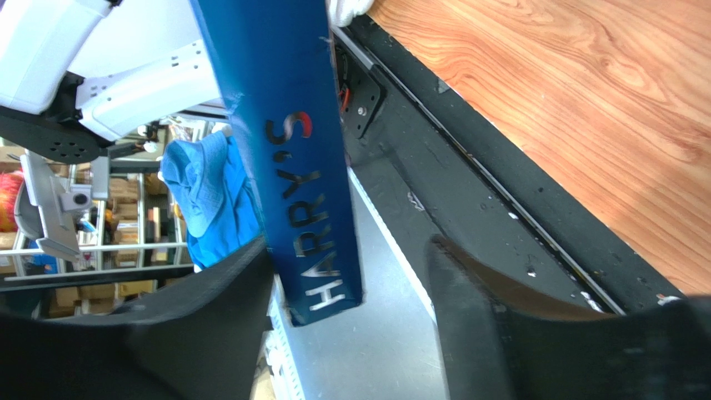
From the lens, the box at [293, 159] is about 10 centimetres away.
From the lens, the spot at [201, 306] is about 8 centimetres away.
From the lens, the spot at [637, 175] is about 21 centimetres away.
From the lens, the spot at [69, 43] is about 32 centimetres away.
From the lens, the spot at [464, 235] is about 31 centimetres away.
